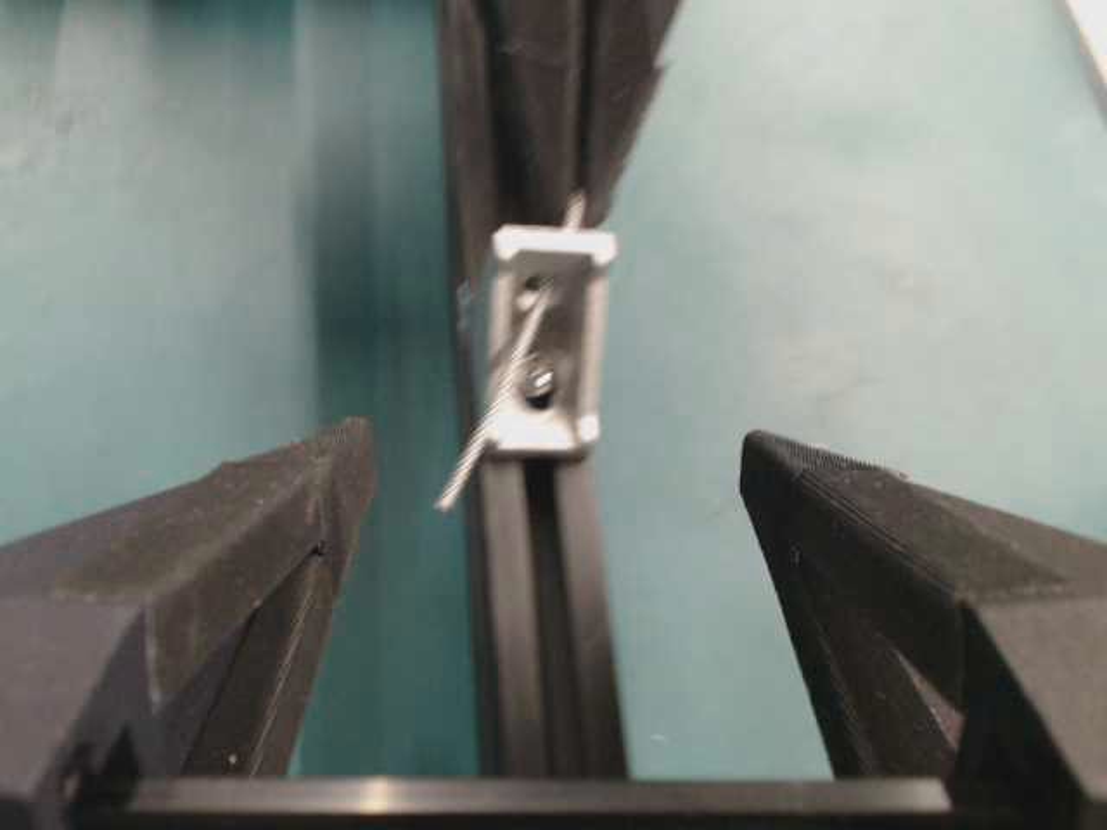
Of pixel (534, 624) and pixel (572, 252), pixel (572, 252) is higher.
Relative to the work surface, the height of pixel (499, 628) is 1.4 inches.
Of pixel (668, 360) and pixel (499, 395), pixel (668, 360) is lower.
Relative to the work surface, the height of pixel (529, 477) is 1.3 inches.
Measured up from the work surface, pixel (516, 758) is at 1.4 inches.
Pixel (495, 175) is 1.4 inches above the work surface.
